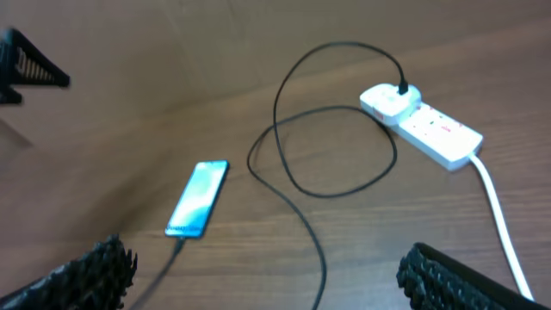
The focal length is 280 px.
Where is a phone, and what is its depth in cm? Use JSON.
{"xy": [190, 216], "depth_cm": 47.6}
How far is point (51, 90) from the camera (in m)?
0.762
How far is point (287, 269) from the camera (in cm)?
36.8
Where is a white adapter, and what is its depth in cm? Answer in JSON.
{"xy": [448, 141], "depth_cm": 38.8}
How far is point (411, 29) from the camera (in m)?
0.573
